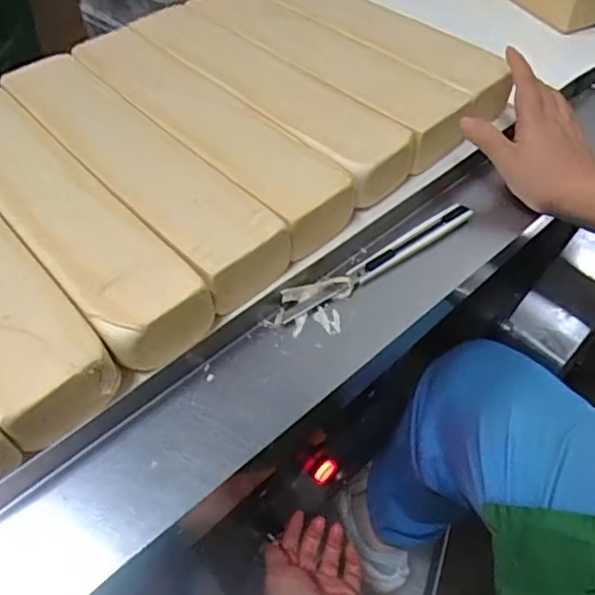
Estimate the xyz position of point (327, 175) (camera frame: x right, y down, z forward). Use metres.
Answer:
(0.025, -0.100, 0.468)

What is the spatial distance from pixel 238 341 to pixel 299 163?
161mm

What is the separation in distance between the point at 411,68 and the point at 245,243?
27.7 centimetres

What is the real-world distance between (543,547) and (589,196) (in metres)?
0.312

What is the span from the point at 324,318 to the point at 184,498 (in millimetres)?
163

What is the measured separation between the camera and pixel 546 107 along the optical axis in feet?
1.645

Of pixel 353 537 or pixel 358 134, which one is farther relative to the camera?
pixel 353 537

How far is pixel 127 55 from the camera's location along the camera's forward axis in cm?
58.7

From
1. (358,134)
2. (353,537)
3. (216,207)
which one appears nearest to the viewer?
(216,207)

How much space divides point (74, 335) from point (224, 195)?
0.160 meters

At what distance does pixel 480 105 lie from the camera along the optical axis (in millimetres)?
535

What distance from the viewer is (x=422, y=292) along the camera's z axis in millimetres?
443

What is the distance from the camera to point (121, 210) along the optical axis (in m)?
0.442

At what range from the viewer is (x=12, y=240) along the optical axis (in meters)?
0.430

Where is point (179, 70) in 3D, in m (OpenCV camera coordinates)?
(-0.118, -0.226, 0.569)

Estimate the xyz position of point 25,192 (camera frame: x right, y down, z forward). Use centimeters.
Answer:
(-21.9, -8.5, 45.9)

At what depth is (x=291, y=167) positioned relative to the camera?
18.61 inches

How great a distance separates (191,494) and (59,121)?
35.4 cm

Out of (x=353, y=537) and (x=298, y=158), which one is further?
(x=353, y=537)

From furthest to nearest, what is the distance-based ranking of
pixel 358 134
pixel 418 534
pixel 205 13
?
1. pixel 418 534
2. pixel 205 13
3. pixel 358 134

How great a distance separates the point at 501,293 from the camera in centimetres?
65.9

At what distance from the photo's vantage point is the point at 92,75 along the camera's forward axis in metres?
0.565

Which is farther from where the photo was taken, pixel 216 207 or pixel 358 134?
pixel 358 134
